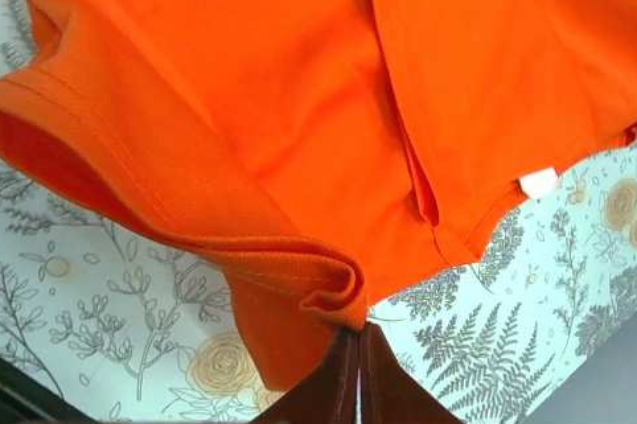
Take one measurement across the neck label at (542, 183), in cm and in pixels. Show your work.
Physical size ≈ 2.5 cm
Edge pixels: (522, 190), (558, 178)
Apparent size = √((558 - 522)² + (190 - 178)²) = 38 px
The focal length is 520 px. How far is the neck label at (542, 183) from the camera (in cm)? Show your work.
Depth = focal length · physical size / apparent size = 520 · 2.5 / 38 = 34.2 cm
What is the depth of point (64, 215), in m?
0.22
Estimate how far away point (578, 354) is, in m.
0.43
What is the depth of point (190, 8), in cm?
20.8
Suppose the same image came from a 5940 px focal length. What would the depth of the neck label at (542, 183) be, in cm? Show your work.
Depth = focal length · physical size / apparent size = 5940 · 2.5 / 38 = 390.8 cm
